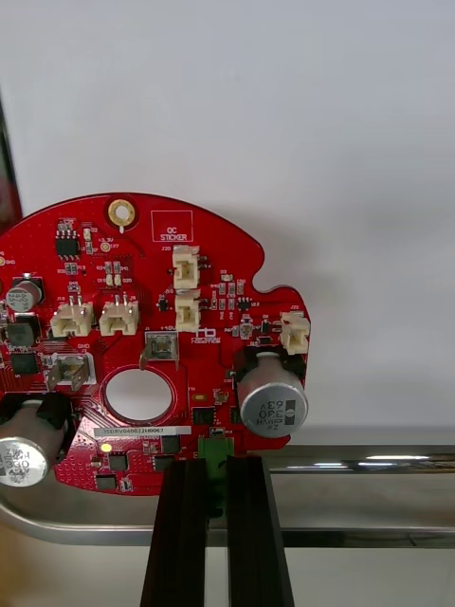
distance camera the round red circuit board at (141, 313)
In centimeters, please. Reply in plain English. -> The distance from the camera to the round red circuit board at (141, 313) is 10.5 cm.
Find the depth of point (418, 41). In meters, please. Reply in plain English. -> Relative to the camera, point (418, 41) sits at a depth of 0.105 m.
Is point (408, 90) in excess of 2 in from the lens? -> yes
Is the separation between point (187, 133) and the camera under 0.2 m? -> yes
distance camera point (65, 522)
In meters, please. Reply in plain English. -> The estimated depth of point (65, 522) from the camera is 0.140 m.
